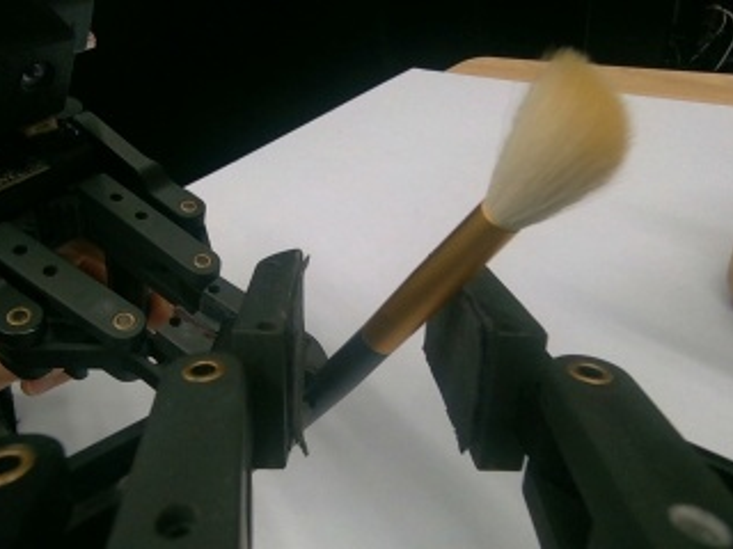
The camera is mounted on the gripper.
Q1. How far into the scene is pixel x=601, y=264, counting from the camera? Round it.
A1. about 27 cm

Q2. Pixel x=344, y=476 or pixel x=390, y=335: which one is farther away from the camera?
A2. pixel x=344, y=476

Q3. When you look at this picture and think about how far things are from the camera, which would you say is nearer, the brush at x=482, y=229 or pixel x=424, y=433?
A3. the brush at x=482, y=229

